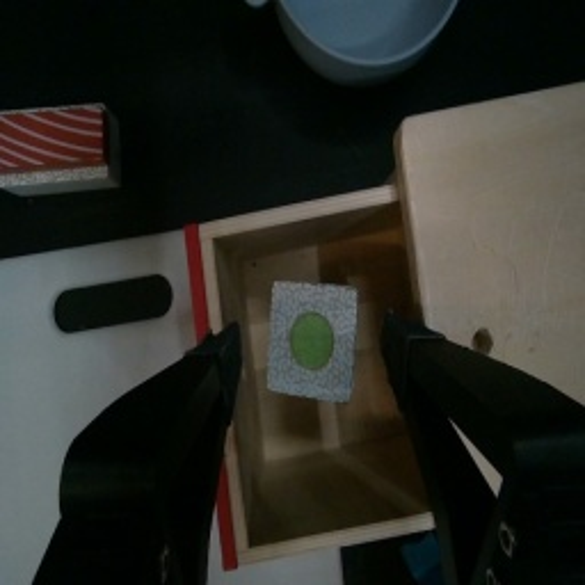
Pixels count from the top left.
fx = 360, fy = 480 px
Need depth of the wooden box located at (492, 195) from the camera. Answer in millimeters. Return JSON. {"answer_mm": 163}
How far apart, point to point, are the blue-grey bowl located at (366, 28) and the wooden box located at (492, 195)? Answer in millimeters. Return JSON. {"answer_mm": 161}
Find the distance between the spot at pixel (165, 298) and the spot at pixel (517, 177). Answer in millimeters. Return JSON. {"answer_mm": 222}
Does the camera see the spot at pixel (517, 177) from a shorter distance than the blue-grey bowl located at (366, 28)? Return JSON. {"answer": true}
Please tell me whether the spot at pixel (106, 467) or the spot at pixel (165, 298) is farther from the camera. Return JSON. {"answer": "spot at pixel (165, 298)"}
